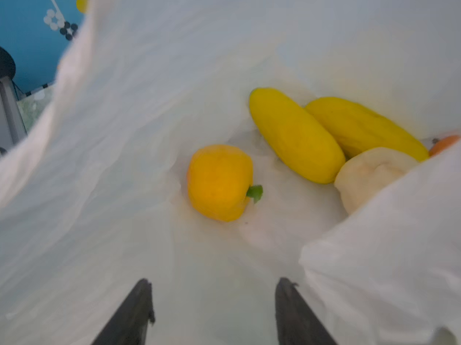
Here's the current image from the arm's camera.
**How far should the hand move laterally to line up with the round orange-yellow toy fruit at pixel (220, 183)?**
1.2 cm right, approximately.

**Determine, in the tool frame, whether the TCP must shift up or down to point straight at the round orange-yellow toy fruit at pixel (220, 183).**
The gripper should go down.

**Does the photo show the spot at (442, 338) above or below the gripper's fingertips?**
The spot at (442, 338) appears below the gripper's fingertips in the photo.

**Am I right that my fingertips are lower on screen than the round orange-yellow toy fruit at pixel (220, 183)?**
Yes.

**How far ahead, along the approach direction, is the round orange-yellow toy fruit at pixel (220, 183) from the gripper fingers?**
11.3 cm from the fingertips.

